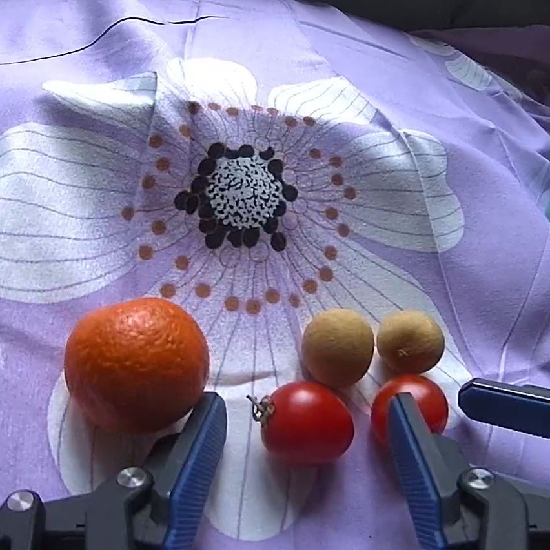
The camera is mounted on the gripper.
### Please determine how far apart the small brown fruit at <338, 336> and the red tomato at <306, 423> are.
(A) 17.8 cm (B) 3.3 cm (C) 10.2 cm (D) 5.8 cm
B

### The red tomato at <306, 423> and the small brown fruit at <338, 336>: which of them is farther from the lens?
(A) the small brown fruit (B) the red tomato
A

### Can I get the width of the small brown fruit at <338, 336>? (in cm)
2.5 cm.

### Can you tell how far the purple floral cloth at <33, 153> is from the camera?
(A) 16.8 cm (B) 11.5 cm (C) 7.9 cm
B

